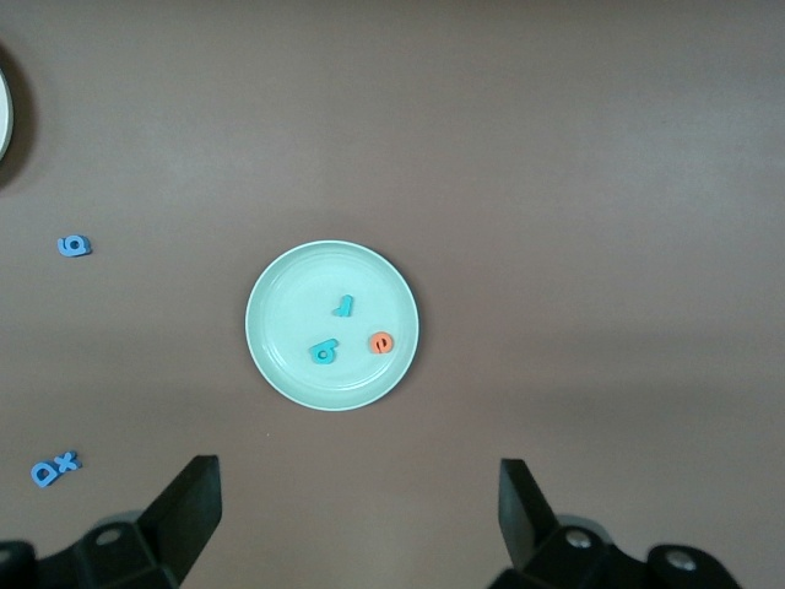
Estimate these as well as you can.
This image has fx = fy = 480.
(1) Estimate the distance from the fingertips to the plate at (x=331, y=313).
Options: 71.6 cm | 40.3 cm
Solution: 40.3 cm
